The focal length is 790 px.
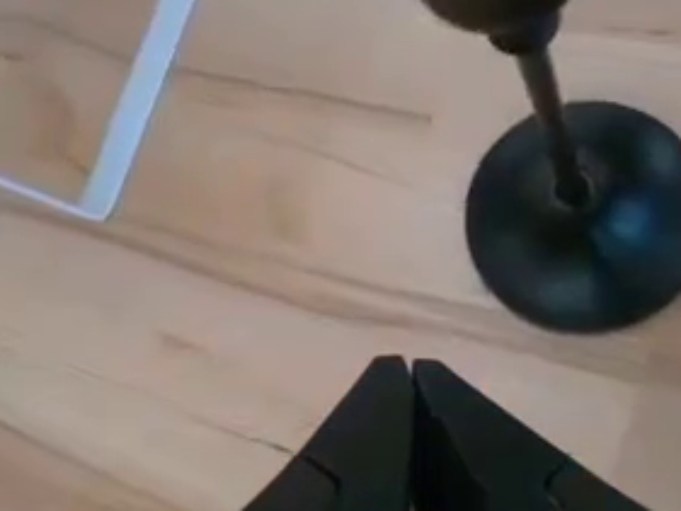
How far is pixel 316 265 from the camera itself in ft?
0.87

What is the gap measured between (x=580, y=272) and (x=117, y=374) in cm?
16.7

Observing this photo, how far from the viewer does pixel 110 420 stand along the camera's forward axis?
0.926ft

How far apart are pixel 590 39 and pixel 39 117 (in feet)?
0.72

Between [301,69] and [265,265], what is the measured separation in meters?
0.07

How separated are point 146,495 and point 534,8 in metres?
0.23

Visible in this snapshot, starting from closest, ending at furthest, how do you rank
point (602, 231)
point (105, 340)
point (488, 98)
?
point (602, 231)
point (488, 98)
point (105, 340)

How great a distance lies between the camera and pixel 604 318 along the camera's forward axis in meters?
0.22

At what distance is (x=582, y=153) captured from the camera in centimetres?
22.4

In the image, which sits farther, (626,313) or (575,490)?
(626,313)

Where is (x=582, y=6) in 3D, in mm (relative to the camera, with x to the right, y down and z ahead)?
(78, -80, 252)

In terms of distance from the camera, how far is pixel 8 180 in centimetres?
32.5

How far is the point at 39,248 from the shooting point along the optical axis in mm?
311

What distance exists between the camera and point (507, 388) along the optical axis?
0.23 metres

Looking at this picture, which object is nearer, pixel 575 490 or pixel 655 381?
pixel 575 490

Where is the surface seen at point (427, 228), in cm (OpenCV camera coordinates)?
(2.8, -0.9, 25.5)

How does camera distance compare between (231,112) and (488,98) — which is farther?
(231,112)

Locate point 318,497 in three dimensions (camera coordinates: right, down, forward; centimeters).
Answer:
(-0.2, 2.0, 6.6)

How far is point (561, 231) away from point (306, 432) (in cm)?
10.3

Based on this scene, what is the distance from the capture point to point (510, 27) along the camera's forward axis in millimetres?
98

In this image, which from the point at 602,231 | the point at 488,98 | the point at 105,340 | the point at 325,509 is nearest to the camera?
the point at 325,509

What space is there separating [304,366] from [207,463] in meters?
0.05

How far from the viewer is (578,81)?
0.25m
